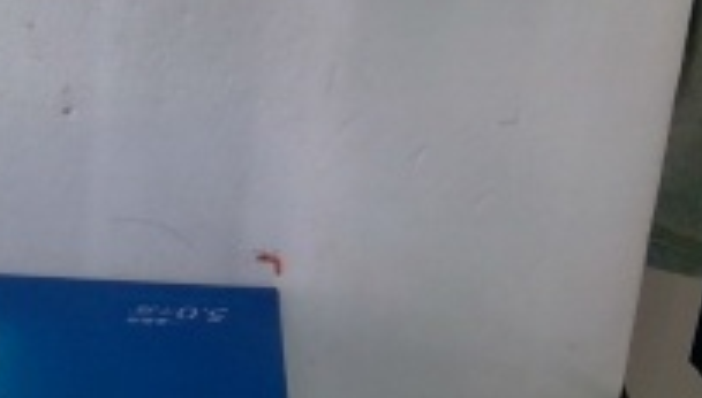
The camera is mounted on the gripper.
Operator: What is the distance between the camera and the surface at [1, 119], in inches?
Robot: 10.1 in.
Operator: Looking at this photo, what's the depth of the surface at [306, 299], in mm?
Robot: Looks like 288 mm.
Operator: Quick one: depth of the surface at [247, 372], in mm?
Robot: 221 mm.
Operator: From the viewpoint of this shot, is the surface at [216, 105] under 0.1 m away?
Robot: Nope.
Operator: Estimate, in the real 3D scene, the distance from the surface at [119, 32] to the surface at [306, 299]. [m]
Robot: It comes to 0.120 m.
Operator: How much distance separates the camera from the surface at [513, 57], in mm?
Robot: The camera is 275 mm from the surface at [513, 57].
